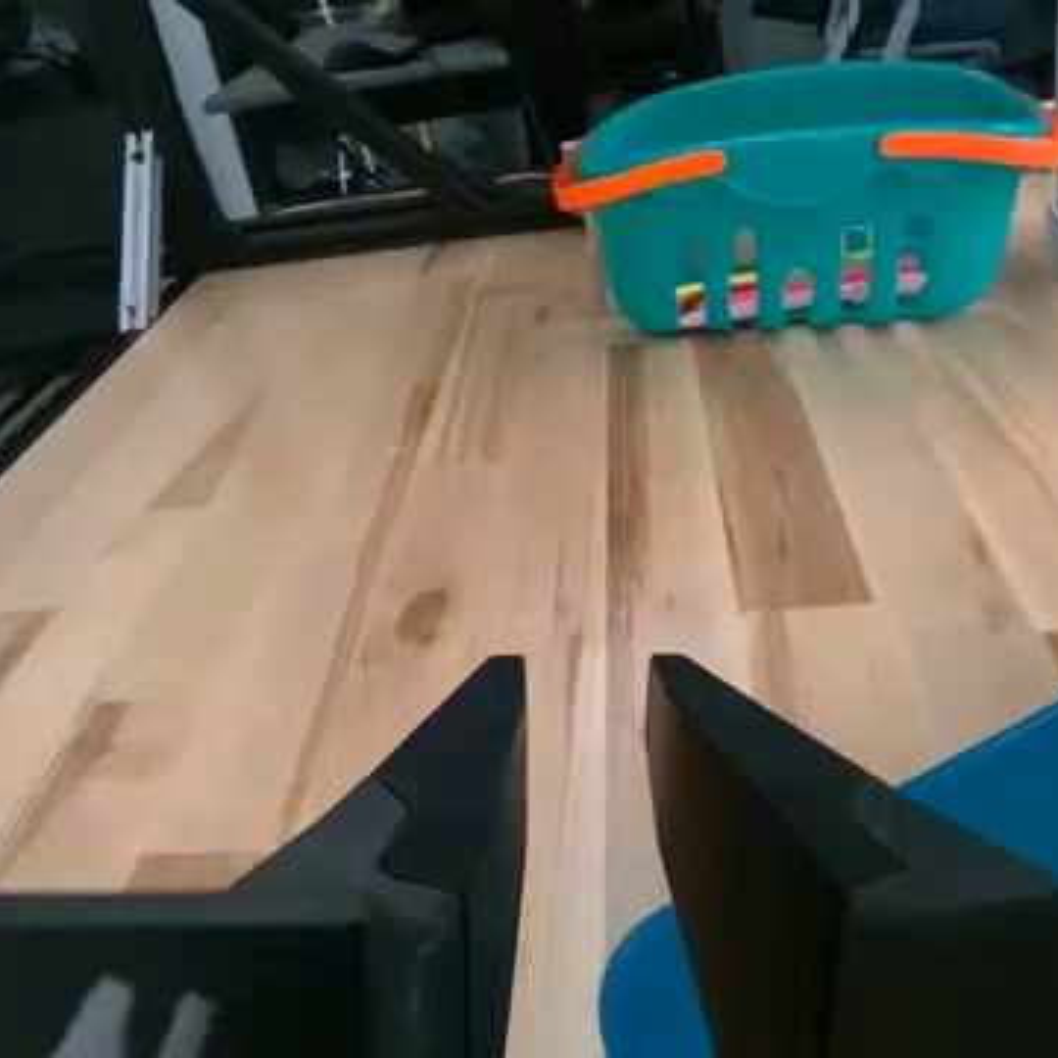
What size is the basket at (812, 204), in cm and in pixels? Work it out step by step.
Real size: about 21.2 cm
Opposite edges: (563, 209), (1017, 184)
Size in pixels = sqrt((1017 - 563)^2 + (209 - 184)^2) = 455 px
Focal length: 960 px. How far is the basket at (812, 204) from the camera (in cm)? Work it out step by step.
Depth = focal length * real size / size in pixels = 960 * 21.2 / 455 = 44.7 cm
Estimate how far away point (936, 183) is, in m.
0.439
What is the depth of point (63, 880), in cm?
26.8
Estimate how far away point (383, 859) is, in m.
0.061
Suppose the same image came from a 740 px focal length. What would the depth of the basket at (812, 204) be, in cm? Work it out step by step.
Depth = focal length * real size / size in pixels = 740 * 21.2 / 455 = 34.5 cm
